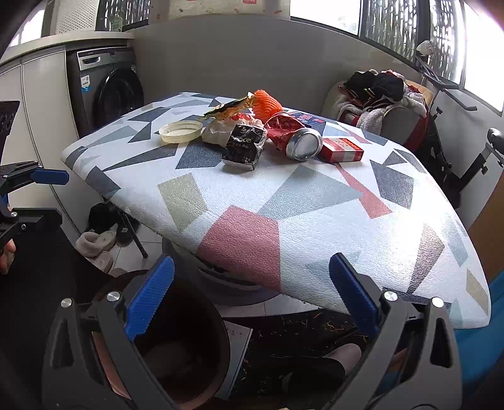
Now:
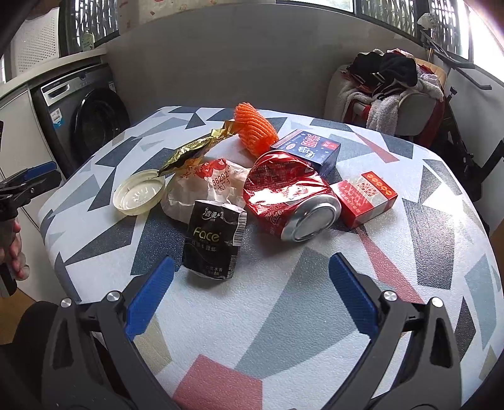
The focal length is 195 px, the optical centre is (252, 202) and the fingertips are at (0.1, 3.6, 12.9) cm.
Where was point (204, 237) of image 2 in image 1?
[241, 140]
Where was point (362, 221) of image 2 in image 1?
[338, 160]
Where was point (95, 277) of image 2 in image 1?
[140, 173]
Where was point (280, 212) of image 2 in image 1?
[287, 133]
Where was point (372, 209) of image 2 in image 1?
[344, 151]
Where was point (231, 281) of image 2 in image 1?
[253, 171]
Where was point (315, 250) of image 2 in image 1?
[306, 166]
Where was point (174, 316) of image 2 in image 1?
[212, 186]
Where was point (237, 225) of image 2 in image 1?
[262, 137]
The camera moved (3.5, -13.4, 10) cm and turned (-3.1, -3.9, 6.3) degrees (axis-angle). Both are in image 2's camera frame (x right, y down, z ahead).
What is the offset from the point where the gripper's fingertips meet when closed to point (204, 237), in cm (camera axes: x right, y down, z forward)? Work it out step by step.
Match in image 1: (241, 140)
Lens distortion: small
With the camera's turn undone = (241, 140) rotated by (3.1, 3.9, -6.3) degrees = (247, 129)
Shift in y = 129 − 237 = -108 px
Pixels from centre = 129 − 202 = -73 px
Depth = (focal length × move down − pixels from centre × move ahead) / shift = (195 × (-13.4) − (-73) × 10) / (-108) = (-2613 − (-730)) / (-108) = -1883 / (-108) = 17.4 cm
Right of the camera = (x − centre x) × depth / focal length = (204 − 252) × 17.4 / 195 = -4.3 cm
Down from the camera = (y − centre y) × depth / focal length = (237 − 202) × 17.4 / 195 = 3.1 cm
From the fingertips = (right, down, depth) − fingertips = (-4.3, 3.1, 17.4) − (0.1, 3.6, 12.9) = (-4.4, -0.5, 4.5) cm
Between the fingers? no
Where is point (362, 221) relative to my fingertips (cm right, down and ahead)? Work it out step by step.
Match in image 1: (338, 160)
Lens distortion: too large to triangulate
Depth ≈ 20.1 cm
Right of the camera ≈ 12.9 cm
Down from the camera ≈ 2.2 cm
From the fingertips = (right, down, depth) − fingertips = (12.9, 2.2, 20.1) − (0.1, 3.6, 12.9) = (12.8, -1.4, 7.2) cm
Between the fingers? no
